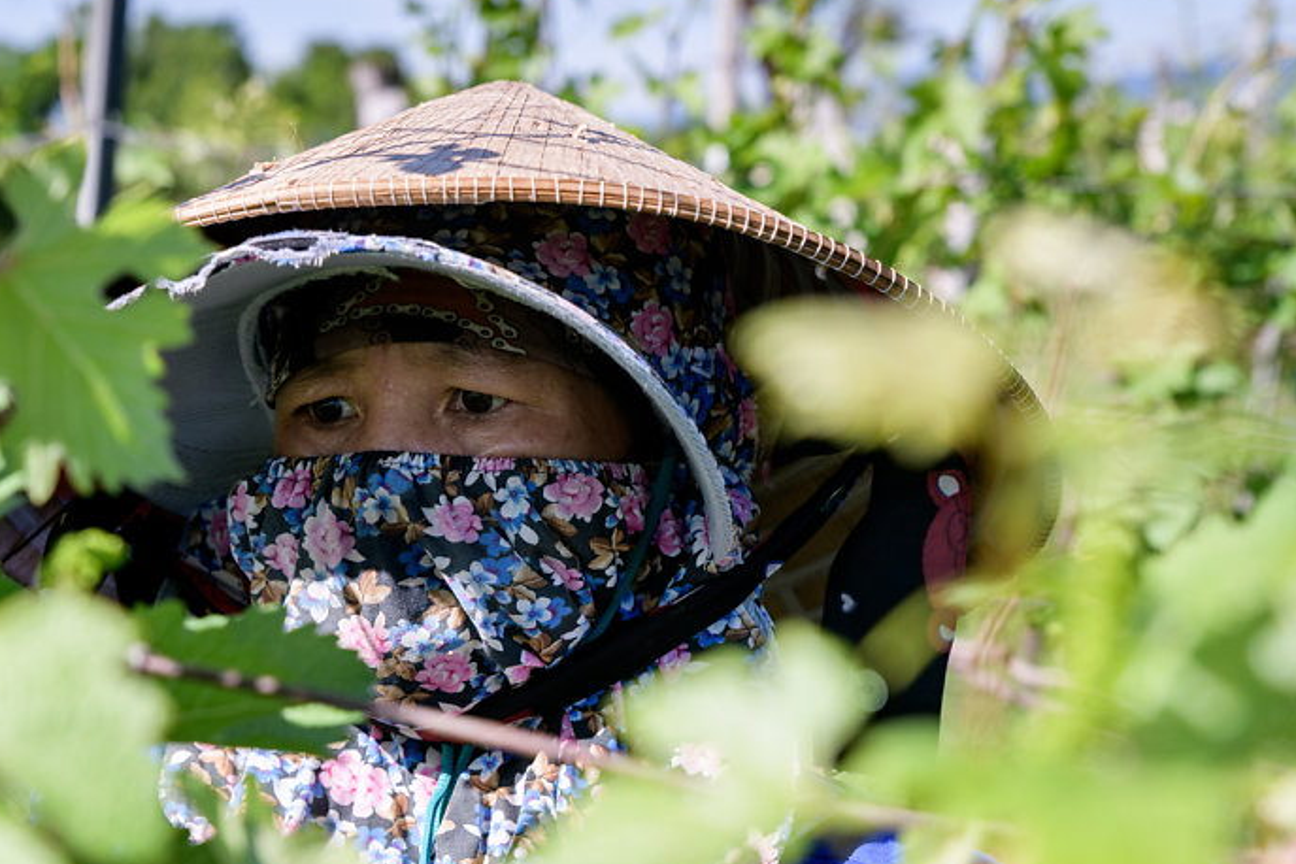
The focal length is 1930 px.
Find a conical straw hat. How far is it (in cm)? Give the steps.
Position in the image: (540, 168)
Edges: (187, 204), (1027, 383)
Apparent size = sqrt((1027 - 187)**2 + (383 - 204)**2) = 859 px
Physical size ~ 38.1 cm
Depth = focal length * physical size / apparent size = 1930 * 38.1 / 859 = 85.6 cm
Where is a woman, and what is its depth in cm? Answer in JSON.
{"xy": [523, 576], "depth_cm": 86.7}
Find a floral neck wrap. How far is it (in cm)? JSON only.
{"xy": [478, 636], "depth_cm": 87.2}
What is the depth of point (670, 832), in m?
0.389
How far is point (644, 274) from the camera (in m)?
0.938
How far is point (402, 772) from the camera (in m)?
0.867
